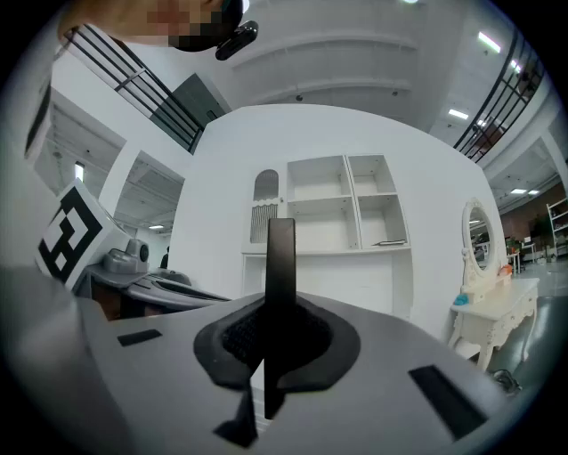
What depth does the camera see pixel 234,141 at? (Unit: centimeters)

159.9 cm

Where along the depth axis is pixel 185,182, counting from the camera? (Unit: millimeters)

1658 mm

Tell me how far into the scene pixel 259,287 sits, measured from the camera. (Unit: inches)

36.9 in

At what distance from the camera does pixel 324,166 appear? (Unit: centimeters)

93.4 cm

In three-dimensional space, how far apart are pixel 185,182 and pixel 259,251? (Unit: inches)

69.4 in

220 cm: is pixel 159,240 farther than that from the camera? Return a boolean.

True

